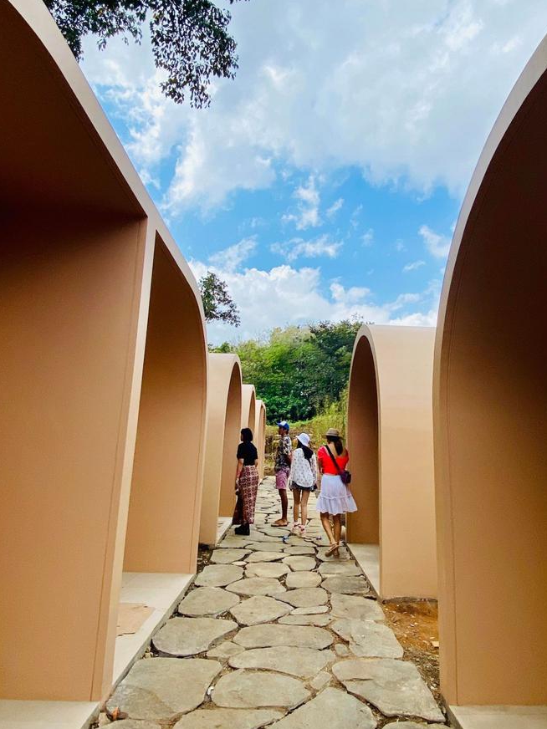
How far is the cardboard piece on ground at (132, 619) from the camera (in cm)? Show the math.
Edges: (118, 615), (151, 615)
True size ≈ 26.6 cm
Apparent size = 151 − 118 = 33 px
Focal length ≈ 440 px
Depth = focal length × true size / apparent size = 440 × 26.6 / 33 = 354.7 cm
